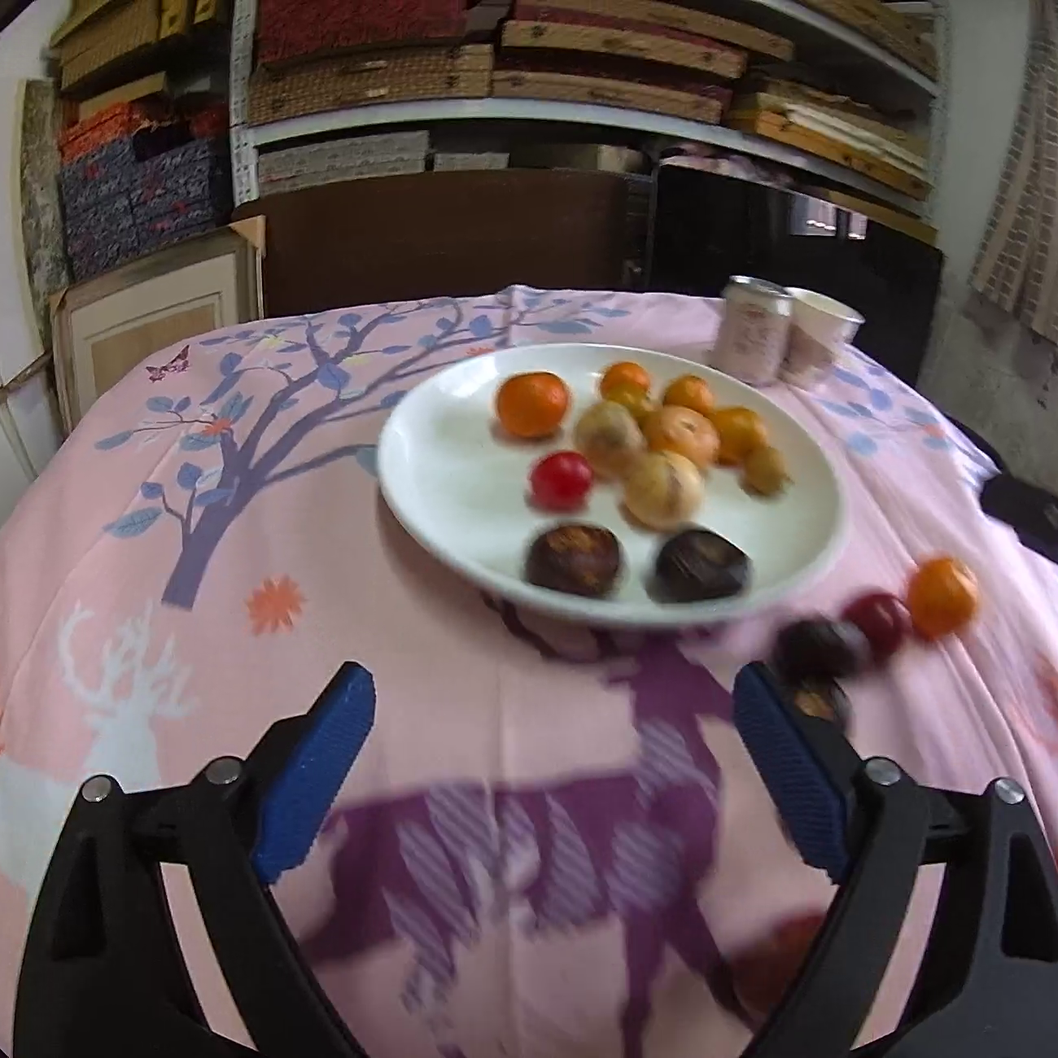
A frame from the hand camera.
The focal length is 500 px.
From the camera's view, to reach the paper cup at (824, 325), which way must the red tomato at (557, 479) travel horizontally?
right
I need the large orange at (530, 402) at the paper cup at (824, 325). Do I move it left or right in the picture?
right
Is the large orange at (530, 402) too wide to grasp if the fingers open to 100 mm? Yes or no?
no
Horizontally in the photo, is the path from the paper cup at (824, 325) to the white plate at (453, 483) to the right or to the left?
left
